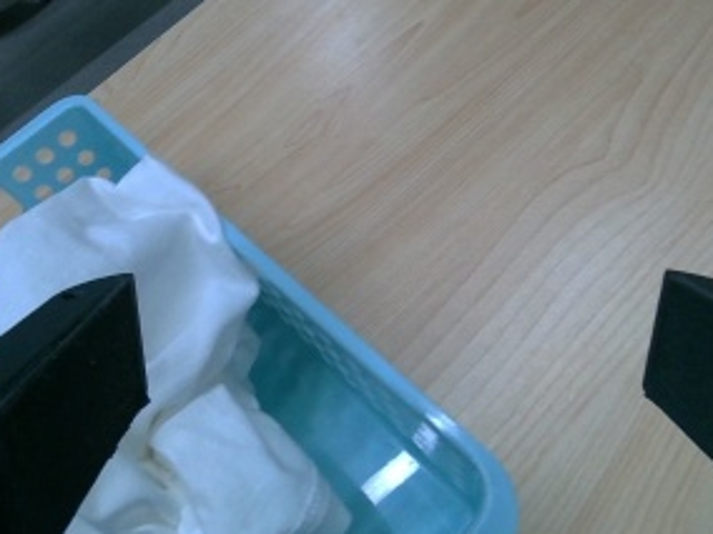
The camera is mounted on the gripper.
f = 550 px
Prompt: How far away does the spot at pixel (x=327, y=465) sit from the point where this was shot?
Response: 24.0cm

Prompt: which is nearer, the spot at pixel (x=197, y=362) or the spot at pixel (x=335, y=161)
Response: The spot at pixel (x=197, y=362)

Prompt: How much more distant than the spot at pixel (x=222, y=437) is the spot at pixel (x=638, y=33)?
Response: 14.2cm

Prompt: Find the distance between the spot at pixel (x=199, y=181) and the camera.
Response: 34.8cm

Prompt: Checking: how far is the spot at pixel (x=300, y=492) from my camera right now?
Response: 18.0cm

